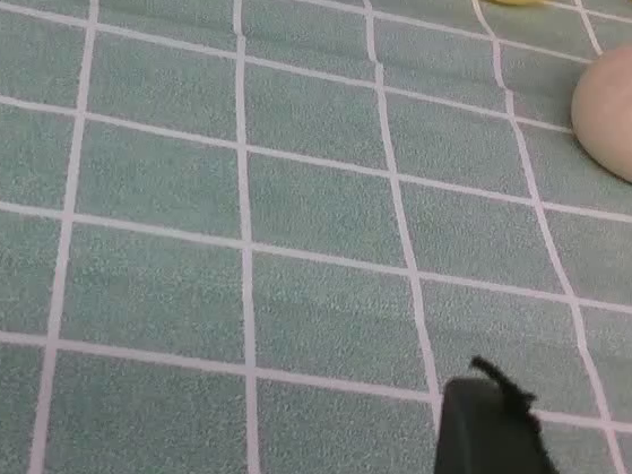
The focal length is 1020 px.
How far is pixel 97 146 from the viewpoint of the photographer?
0.897 ft

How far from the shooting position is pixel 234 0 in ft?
1.111

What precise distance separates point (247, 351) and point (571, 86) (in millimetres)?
184

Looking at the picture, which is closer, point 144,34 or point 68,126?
point 68,126

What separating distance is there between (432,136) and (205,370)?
124 mm

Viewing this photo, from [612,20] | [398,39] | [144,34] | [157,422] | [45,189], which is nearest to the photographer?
[157,422]

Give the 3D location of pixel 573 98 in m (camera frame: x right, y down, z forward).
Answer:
(0.084, -0.046, 0.347)

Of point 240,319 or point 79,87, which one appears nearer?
point 240,319

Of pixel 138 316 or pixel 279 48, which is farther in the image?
pixel 279 48

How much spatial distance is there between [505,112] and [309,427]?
15.3 centimetres

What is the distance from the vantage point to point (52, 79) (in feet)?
0.930

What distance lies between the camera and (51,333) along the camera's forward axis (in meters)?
0.230

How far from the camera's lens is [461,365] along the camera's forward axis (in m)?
0.268

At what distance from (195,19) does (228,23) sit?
12mm

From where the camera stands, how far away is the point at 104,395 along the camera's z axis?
225mm

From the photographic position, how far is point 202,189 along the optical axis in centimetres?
27.6

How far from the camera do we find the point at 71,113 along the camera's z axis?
27.8 centimetres

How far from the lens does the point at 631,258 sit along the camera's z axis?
319mm

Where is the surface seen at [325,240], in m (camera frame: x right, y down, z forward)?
(0.002, 0.001, 0.280)

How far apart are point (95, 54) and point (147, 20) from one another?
26 mm

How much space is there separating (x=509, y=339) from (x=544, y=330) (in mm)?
12

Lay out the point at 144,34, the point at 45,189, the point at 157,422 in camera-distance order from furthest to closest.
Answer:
the point at 144,34 > the point at 45,189 > the point at 157,422

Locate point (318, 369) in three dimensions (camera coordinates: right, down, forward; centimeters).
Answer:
(0.0, 3.2, 25.0)
